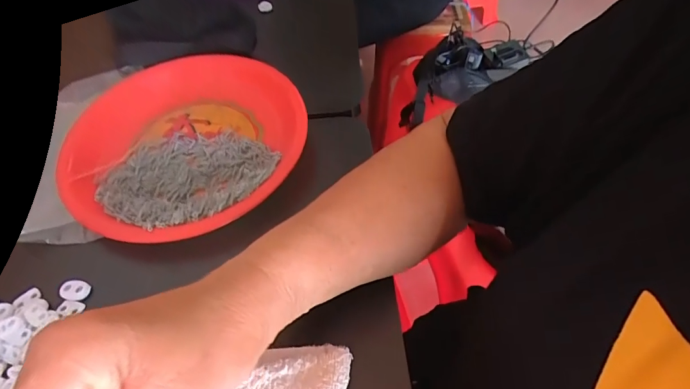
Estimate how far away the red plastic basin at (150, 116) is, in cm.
38.8
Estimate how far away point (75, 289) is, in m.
0.306
